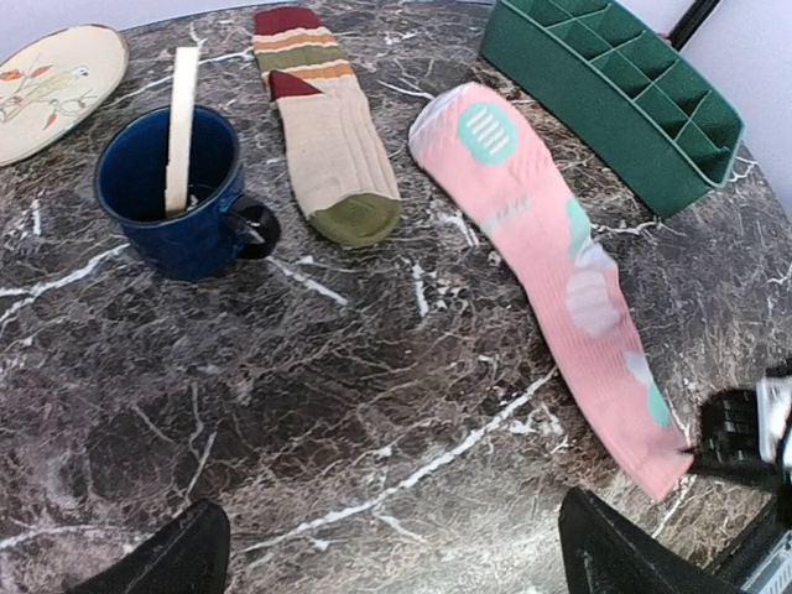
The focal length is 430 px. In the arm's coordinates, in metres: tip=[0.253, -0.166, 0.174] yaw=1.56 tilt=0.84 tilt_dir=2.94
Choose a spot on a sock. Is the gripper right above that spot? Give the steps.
Sock: pixel (472, 141)
Spot straight below the gripper: (337, 489)
Gap right in the picture ≈ 0.095 m
Gap up in the picture ≈ 0.251 m
Picture right, in the arm's axes = (cos(yaw), sin(yaw)) = (cos(1.56), sin(1.56)) = (0.011, 1.000)
Picture up, in the arm's axes = (-sin(yaw), cos(yaw)) = (-1.000, 0.011)
Move = gap right * picture right + gap up * picture up = 0.095 * (0.011, 1.000) + 0.251 * (-1.000, 0.011) = (-0.250, 0.098) m
New position = tip + move = (0.253, -0.166) + (-0.250, 0.098) = (0.003, -0.068) m
Distance to move = sqrt((-0.250)^2 + 0.098^2) = 0.269 m
Lined up (within 0.02 m)? 0.269 >= 0.02, so no
